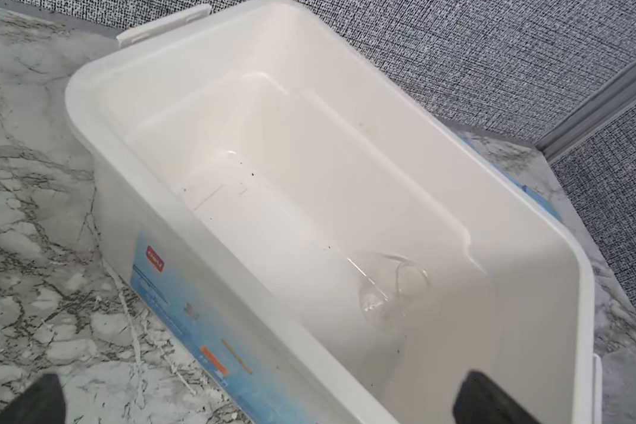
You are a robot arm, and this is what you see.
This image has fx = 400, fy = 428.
- What distance is the bin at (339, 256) from the camera at?
- Around 43.0 centimeters
- You're trying to reach the bin. Move left or right?
- Right
